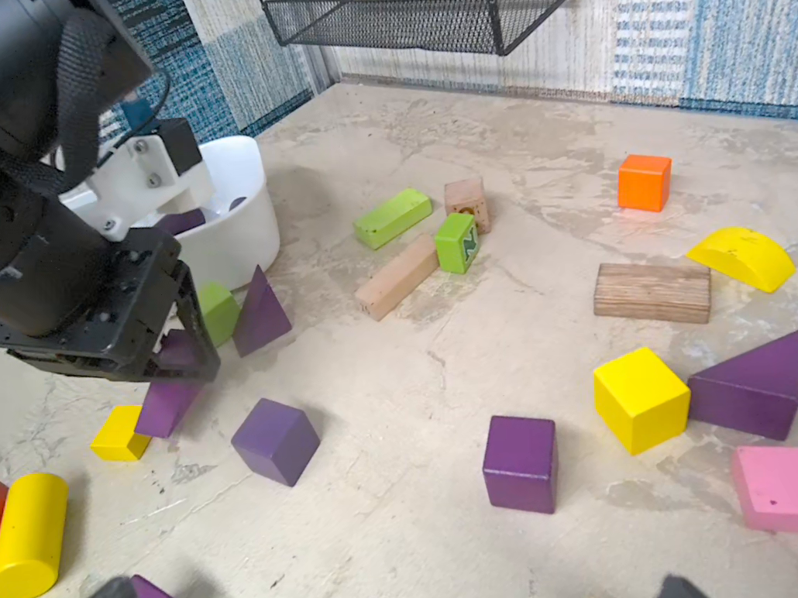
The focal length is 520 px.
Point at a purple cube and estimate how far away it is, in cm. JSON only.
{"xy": [523, 440], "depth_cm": 23.7}
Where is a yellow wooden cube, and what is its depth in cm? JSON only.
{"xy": [641, 397], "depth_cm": 23.6}
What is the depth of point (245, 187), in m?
0.51
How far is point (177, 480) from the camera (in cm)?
31.3
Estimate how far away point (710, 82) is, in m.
0.46
